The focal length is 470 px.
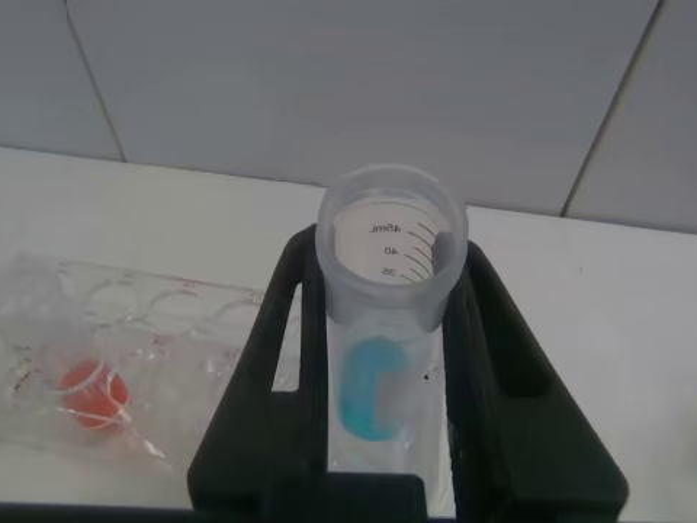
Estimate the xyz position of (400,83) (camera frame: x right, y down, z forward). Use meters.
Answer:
(0.037, -0.128, 0.341)

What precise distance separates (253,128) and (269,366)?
13.36 inches

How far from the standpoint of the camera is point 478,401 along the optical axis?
0.081m

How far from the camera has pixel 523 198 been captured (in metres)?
0.391

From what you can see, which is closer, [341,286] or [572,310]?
[341,286]

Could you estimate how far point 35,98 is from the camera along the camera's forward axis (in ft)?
1.348

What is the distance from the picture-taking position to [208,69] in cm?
36.0

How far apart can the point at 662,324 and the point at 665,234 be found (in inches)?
3.89

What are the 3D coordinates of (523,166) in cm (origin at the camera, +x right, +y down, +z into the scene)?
(13.7, -7.4, 37.0)

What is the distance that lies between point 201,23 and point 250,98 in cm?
6.1

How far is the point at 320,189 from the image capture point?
1.373 feet

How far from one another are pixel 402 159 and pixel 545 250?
13.4 cm

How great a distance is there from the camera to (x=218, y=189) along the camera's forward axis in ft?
1.386

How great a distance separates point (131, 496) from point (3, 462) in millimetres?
81

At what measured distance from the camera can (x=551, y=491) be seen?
0.064 metres

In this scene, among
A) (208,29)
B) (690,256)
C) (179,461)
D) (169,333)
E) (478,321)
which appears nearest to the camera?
(478,321)

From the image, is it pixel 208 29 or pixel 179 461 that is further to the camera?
pixel 208 29

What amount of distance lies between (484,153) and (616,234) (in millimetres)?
129

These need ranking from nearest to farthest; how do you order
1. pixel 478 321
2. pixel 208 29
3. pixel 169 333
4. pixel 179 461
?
pixel 478 321 → pixel 179 461 → pixel 169 333 → pixel 208 29

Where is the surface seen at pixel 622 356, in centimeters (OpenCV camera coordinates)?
(17.7, 6.2, 30.5)

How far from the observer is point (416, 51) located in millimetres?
322

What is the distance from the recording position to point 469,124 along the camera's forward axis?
0.353 metres
